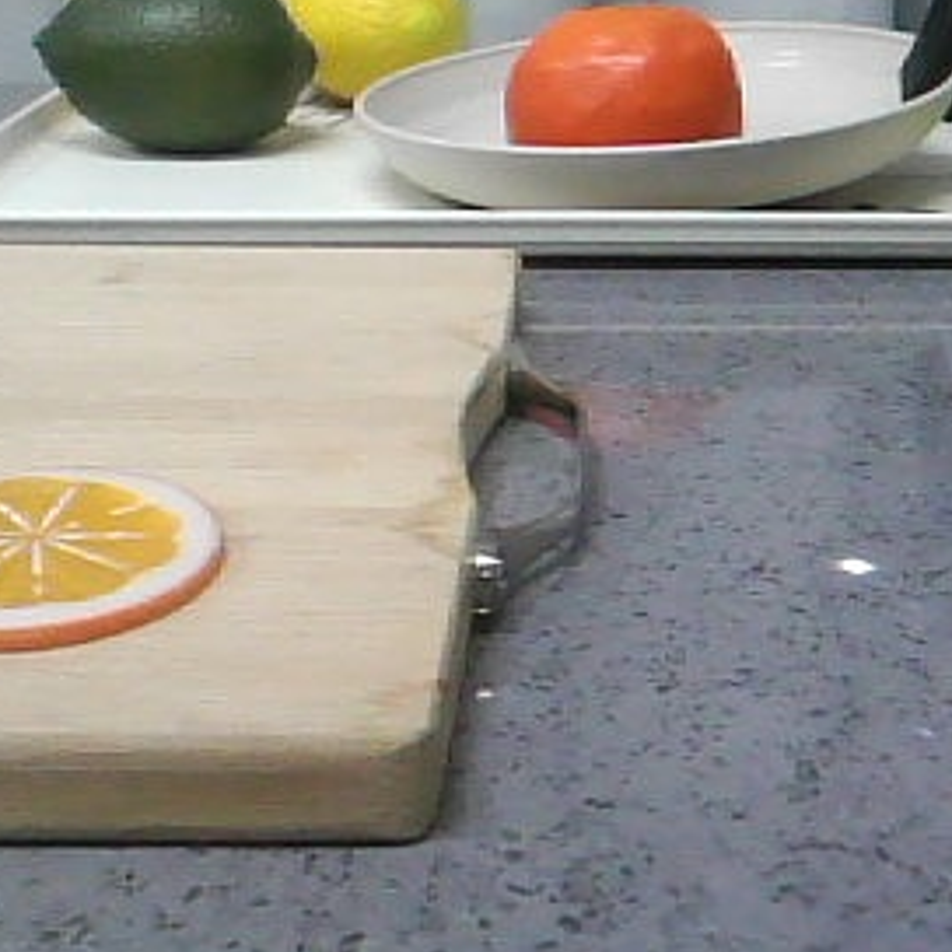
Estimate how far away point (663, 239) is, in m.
0.481
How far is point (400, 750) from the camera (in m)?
0.228
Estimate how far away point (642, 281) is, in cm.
48.7
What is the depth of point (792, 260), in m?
0.482
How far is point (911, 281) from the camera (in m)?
0.483
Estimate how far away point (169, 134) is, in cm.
58.3
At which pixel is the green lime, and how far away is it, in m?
(145, 61), 0.572 m
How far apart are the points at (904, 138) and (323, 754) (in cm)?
33.3
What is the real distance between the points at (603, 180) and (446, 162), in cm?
5.1
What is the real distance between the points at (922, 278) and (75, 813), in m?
0.320
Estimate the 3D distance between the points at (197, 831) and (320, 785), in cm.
1.8
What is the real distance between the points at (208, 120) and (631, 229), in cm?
18.1
